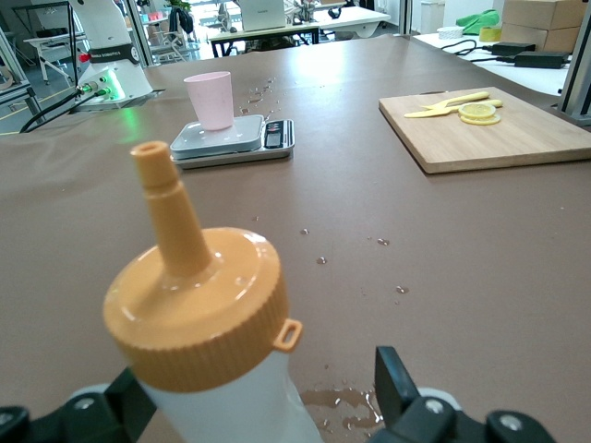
[request] Gripper needs to face the small puddle at (x=337, y=401). What's the shift across and up/down?
[reply] Getting the TCP in line with the small puddle at (x=337, y=401) takes 3.7 cm to the right and 6.4 cm down.
[request] How far is it, along the gripper's heading, from the fingertips to the small puddle at (x=337, y=401)?
[reply] Along where the gripper points, the separation between its tips and the small puddle at (x=337, y=401) is 6.0 cm.
